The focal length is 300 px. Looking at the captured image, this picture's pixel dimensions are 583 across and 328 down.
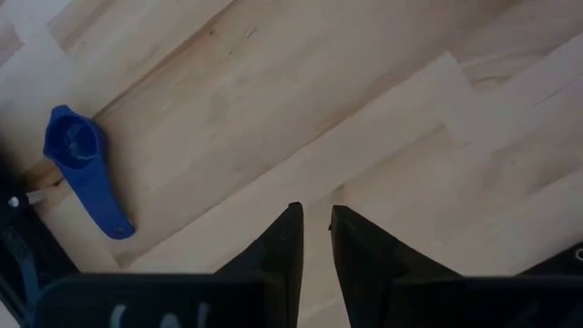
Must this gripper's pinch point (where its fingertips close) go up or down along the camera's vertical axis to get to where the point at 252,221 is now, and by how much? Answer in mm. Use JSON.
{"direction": "down", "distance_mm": 33}

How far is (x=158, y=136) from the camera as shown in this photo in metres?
0.277

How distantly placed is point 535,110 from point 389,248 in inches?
9.66

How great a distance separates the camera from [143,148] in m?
0.280

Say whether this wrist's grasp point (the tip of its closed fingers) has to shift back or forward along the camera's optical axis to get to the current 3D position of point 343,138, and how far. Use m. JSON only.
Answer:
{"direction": "forward", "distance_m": 0.146}

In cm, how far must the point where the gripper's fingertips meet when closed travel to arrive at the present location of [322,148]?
15.5

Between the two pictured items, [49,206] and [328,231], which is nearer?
[328,231]

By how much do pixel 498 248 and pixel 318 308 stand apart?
0.170 meters

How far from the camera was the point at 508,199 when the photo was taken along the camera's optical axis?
9.72 inches

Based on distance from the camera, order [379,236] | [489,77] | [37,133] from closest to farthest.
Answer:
[379,236], [489,77], [37,133]

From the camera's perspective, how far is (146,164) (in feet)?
0.927

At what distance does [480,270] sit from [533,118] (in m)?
0.135

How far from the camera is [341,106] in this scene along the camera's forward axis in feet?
0.827

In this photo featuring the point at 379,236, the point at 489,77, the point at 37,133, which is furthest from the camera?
the point at 37,133

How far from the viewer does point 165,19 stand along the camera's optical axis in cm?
25.9

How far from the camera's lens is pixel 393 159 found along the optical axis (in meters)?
0.253

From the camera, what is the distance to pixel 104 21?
0.266m

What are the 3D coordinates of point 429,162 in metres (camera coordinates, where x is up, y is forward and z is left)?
(0.004, 0.250, -0.116)

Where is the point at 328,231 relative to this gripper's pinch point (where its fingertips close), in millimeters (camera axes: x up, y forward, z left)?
(-40, 160, -22)

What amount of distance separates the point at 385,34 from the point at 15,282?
0.422 metres

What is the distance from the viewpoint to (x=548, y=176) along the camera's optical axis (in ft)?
0.788

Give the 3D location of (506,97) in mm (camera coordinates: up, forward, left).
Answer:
(56, 235, -171)

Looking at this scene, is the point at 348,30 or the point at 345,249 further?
the point at 348,30

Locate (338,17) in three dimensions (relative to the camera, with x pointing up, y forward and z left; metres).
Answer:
(0.123, 0.242, -0.037)

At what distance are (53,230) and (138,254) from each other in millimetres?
97

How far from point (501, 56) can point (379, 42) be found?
9.6cm

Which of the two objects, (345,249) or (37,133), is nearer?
(345,249)
